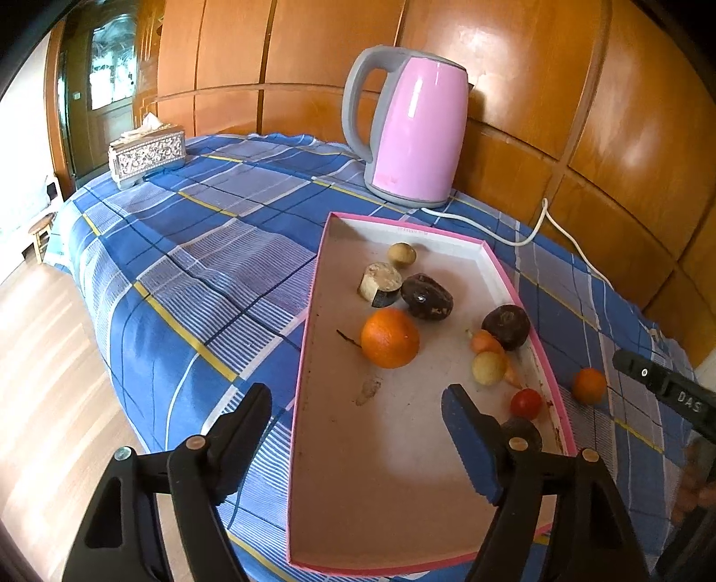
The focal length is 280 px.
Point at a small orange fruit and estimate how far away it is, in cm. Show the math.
Pixel: (389, 334)
Edges: (368, 318), (411, 360)
Apparent size = √((411 − 368)² + (360 − 318)²) = 60 px
Physical size ≈ 3.9 cm
Depth = focal length × physical size ÷ apparent size = 280 × 3.9 ÷ 60 = 18.2 cm
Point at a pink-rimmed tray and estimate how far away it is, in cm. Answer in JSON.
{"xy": [384, 498], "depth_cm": 13.0}
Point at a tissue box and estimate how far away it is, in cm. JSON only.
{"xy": [142, 158], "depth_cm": 35.5}
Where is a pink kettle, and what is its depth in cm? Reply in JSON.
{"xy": [411, 156], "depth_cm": 33.5}
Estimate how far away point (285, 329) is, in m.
0.201
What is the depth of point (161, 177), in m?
0.400
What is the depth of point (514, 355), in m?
0.212
